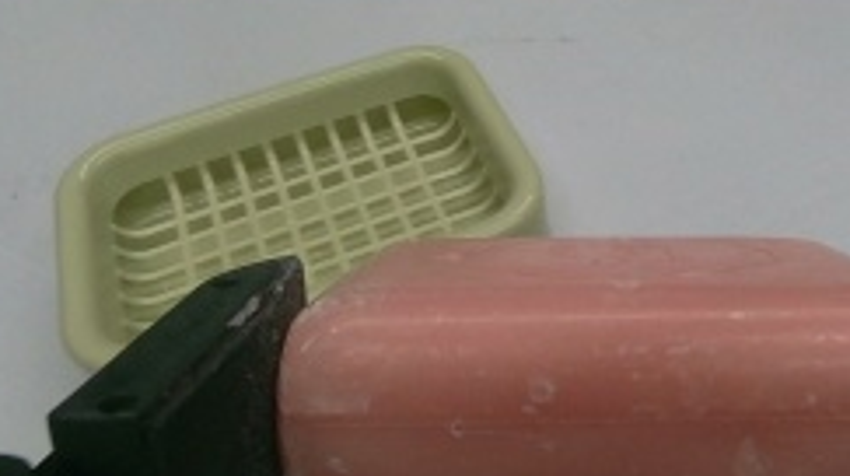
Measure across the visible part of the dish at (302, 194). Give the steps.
Actual size ≈ 12.2 cm
Edge pixels: (58, 265), (513, 127)
Size in the image = √((513 - 58)² + (265 - 127)²) = 475 px
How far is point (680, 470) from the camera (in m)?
0.075
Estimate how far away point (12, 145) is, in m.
0.265
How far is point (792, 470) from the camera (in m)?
0.076
